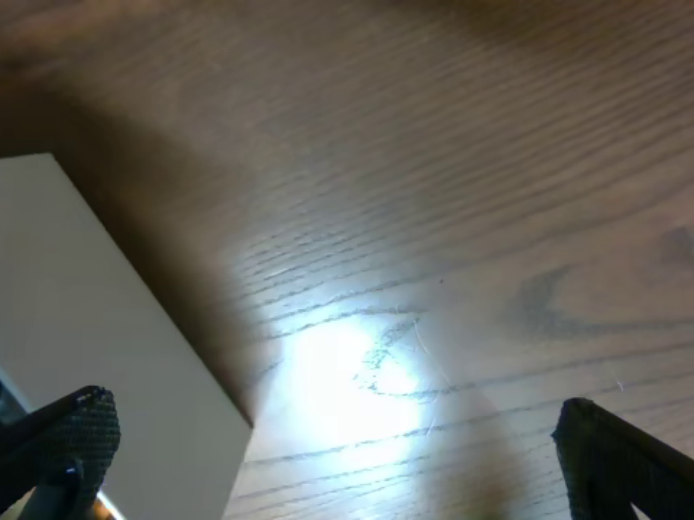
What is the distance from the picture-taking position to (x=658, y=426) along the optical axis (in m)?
0.260

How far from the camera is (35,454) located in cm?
7.2

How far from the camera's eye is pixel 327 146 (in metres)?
0.224

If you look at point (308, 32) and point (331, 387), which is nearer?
point (308, 32)

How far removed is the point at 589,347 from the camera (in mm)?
249

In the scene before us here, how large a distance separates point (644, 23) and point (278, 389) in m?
0.249

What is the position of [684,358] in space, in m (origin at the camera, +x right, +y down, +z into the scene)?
(0.176, 0.052, 0.248)

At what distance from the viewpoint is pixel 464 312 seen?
0.246 metres

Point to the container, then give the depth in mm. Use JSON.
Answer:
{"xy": [33, 289], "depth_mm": 183}

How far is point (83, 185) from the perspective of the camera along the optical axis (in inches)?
9.23

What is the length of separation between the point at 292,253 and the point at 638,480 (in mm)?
187

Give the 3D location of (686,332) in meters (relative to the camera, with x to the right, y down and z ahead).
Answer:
(0.174, 0.037, 0.244)

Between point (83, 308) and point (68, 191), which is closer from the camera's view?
point (83, 308)

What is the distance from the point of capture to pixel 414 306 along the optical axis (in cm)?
24.6

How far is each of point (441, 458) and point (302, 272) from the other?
0.449 feet

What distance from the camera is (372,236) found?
0.775 ft

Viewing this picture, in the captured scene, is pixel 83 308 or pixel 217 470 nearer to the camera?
pixel 83 308

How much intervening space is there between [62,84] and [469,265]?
0.715 feet
